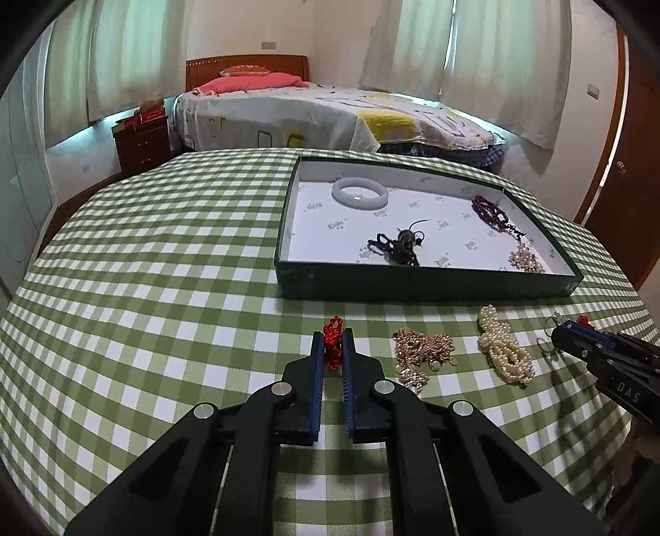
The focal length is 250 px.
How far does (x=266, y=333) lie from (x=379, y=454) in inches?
3.98

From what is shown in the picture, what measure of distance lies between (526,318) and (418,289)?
4.78 inches

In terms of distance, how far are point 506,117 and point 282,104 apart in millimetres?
1462

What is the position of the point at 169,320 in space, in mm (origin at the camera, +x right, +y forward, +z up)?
(-118, 152, -32)

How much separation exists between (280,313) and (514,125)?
6.105ft

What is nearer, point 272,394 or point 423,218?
point 272,394

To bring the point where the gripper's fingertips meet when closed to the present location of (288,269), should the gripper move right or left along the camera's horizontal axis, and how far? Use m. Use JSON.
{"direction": "left", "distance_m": 0.028}

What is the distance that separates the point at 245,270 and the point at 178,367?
0.09 m

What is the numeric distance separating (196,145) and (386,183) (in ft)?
5.18

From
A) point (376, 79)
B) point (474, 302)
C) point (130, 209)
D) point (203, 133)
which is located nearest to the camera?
point (474, 302)

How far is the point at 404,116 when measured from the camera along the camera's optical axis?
0.59m

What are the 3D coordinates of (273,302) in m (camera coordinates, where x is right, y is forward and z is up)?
(-0.042, 0.175, -0.019)

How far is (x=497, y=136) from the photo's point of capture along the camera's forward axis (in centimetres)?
124.2

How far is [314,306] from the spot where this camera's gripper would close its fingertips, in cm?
4.9

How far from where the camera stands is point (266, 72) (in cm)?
159.9

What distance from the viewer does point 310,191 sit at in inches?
11.77

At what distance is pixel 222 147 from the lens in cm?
105.3

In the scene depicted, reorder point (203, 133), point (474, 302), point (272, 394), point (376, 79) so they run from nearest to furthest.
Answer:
point (272, 394)
point (474, 302)
point (203, 133)
point (376, 79)

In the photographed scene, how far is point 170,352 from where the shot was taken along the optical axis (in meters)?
0.14

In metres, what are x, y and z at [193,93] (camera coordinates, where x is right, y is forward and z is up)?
(-1.140, 1.424, 1.488)

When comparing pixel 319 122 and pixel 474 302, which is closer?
pixel 474 302

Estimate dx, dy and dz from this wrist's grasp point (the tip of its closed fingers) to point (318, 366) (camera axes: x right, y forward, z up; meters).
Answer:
(-0.005, -0.042, 0.002)

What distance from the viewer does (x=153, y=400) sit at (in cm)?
11.0

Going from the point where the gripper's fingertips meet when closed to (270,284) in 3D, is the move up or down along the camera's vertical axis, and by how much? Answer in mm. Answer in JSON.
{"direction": "up", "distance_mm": 28}

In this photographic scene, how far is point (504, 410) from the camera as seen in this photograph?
0.400 feet

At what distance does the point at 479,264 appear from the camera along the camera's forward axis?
0.23 metres

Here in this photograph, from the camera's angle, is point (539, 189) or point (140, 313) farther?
point (539, 189)
